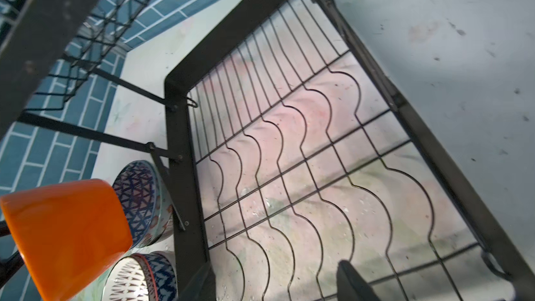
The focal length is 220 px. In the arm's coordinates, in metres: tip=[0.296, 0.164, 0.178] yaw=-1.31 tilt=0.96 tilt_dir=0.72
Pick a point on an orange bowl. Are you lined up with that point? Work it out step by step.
Orange bowl: pixel (69, 237)
Where the gripper would land, going straight down: (353, 251)
Error right in the picture ~ -0.199 m
Error up in the picture ~ 0.015 m
Picture right, in the arm's axes = (cos(yaw), sin(yaw)) = (cos(-1.31), sin(-1.31)) = (0.258, -0.966)
Picture up, in the arm's axes = (-sin(yaw), cos(yaw)) = (0.966, 0.258)
Move = error right * picture right + error up * picture up = -0.199 * (0.258, -0.966) + 0.015 * (0.966, 0.258) = (-0.037, 0.196) m
Target = tip + move = (0.296, 0.164) + (-0.037, 0.196) = (0.259, 0.360) m
Distance to move = sqrt((-0.037)**2 + 0.196**2) = 0.199 m
Lined up (within 0.02 m)? 0.199 >= 0.02, so no
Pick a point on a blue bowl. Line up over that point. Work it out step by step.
Blue bowl: pixel (136, 194)
Where the gripper would land, going straight down: (353, 251)
Error right in the picture ~ -0.262 m
Error up in the picture ~ 0.066 m
Picture right, in the arm's axes = (cos(yaw), sin(yaw)) = (cos(-1.31), sin(-1.31)) = (0.258, -0.966)
Picture up, in the arm's axes = (-sin(yaw), cos(yaw)) = (0.966, 0.258)
Move = error right * picture right + error up * picture up = -0.262 * (0.258, -0.966) + 0.066 * (0.966, 0.258) = (-0.004, 0.270) m
Target = tip + move = (0.296, 0.164) + (-0.004, 0.270) = (0.292, 0.434) m
Distance to move = sqrt((-0.004)**2 + 0.270**2) = 0.270 m
Lined up already (within 0.02 m)? 0.270 >= 0.02, so no
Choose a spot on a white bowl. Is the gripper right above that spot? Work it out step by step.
White bowl: pixel (127, 294)
Where the gripper would land, going straight down: (353, 251)
Error right in the picture ~ -0.291 m
Error up in the picture ~ -0.054 m
Picture right, in the arm's axes = (cos(yaw), sin(yaw)) = (cos(-1.31), sin(-1.31)) = (0.258, -0.966)
Picture up, in the arm's axes = (-sin(yaw), cos(yaw)) = (0.966, 0.258)
Move = error right * picture right + error up * picture up = -0.291 * (0.258, -0.966) + (-0.054) * (0.966, 0.258) = (-0.127, 0.267) m
Target = tip + move = (0.296, 0.164) + (-0.127, 0.267) = (0.169, 0.431) m
Distance to move = sqrt((-0.127)**2 + 0.267**2) = 0.296 m
Lined up (within 0.02 m)? 0.296 >= 0.02, so no
